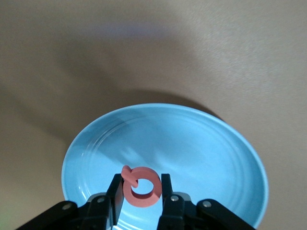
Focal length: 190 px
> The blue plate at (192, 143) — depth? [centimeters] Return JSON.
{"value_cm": 17.4}
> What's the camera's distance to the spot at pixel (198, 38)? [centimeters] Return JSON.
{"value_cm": 14.5}
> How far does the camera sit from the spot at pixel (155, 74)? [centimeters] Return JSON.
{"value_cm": 15.9}
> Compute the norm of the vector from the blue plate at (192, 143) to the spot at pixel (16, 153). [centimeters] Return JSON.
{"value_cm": 19.4}
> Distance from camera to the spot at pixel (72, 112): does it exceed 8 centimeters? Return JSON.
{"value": true}
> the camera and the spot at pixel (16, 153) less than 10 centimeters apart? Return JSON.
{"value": false}
